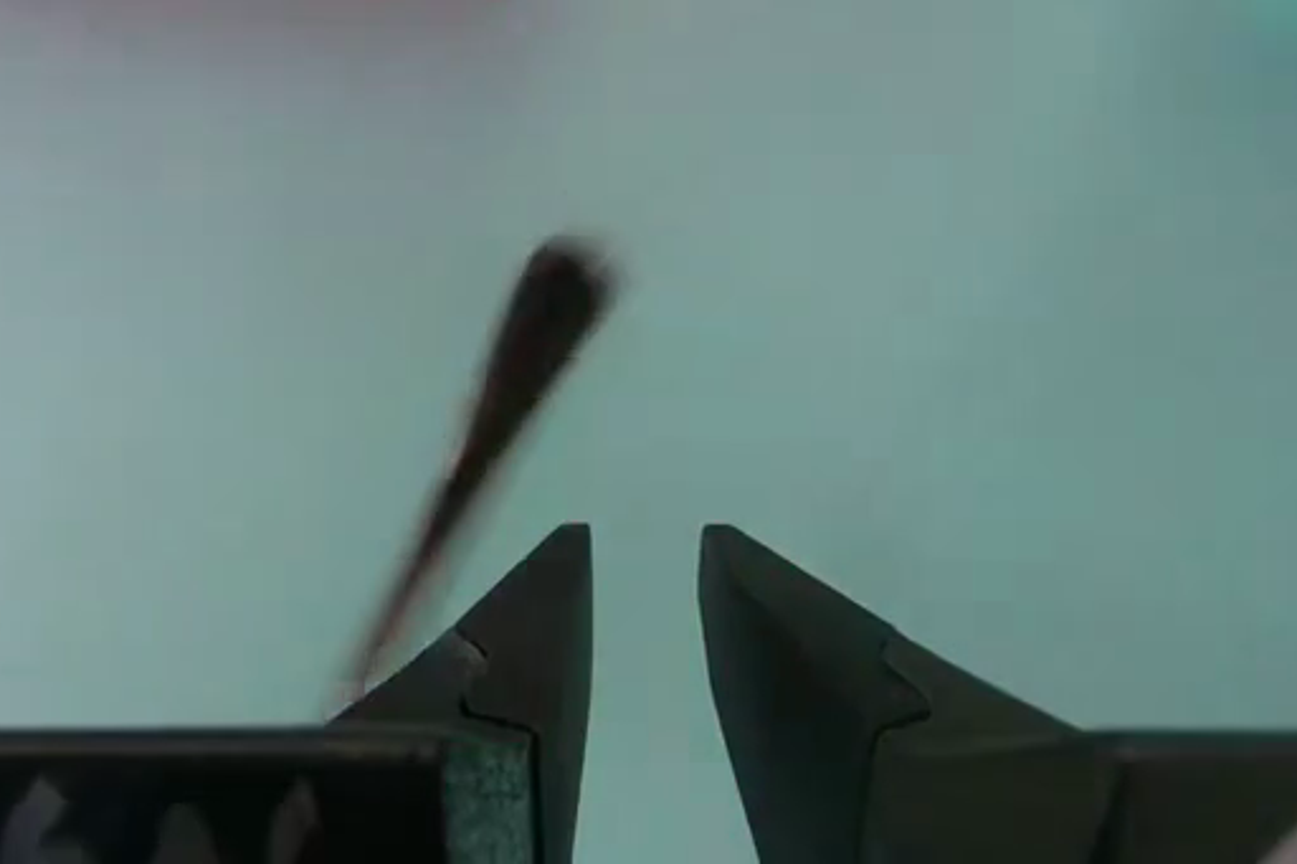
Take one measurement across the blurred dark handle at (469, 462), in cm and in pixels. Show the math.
Real size ≈ 10.7 cm
Edges: (344, 692), (589, 243)
Size in pixels = √((589 − 344)² + (692 − 243)²) = 511 px
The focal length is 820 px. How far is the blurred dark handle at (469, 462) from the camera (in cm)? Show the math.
Distance = focal length × real size ÷ size in pixels = 820 × 10.7 ÷ 511 = 17.2 cm
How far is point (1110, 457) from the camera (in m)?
0.166
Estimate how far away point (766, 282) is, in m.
0.162
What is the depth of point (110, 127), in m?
0.158
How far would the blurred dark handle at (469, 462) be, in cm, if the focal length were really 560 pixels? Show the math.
Distance = focal length × real size ÷ size in pixels = 560 × 10.7 ÷ 511 = 11.7 cm
